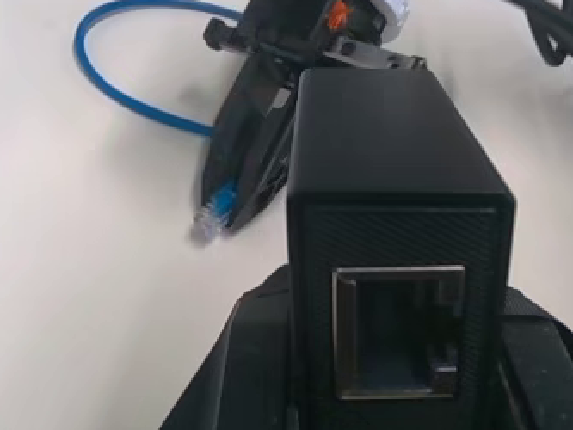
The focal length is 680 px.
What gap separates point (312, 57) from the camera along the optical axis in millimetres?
264

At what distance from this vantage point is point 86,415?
0.685 ft

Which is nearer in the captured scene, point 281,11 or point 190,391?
point 190,391

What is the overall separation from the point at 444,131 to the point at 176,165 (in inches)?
8.89

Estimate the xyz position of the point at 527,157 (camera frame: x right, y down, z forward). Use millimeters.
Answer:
(128, -31, 355)

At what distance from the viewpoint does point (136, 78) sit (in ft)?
1.087

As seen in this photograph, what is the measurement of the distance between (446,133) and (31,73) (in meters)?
0.281

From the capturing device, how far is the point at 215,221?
26.7 cm

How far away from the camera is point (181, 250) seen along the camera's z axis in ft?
0.861

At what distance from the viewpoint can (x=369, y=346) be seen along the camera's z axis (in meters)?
0.065

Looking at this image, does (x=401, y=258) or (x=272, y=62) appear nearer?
(x=401, y=258)

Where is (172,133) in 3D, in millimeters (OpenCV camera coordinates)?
(-51, -37, 309)

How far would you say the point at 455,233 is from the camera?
0.062 m

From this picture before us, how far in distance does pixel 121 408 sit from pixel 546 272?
191 millimetres

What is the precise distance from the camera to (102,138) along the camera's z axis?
0.297m

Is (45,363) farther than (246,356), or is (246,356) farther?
(45,363)

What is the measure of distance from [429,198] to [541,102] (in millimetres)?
365

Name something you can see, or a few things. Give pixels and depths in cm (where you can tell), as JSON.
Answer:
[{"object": "small black box", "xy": [400, 337], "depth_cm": 6.4}, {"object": "blue Ethernet cable", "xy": [114, 92]}]
